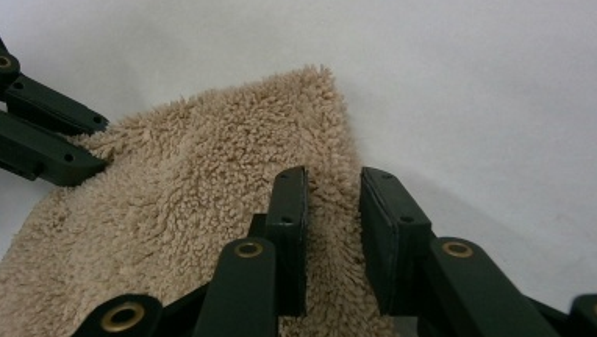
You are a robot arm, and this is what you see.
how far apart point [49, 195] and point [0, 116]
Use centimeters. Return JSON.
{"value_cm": 3.2}
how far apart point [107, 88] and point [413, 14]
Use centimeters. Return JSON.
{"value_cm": 15.6}
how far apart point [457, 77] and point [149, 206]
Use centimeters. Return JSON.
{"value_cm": 11.9}
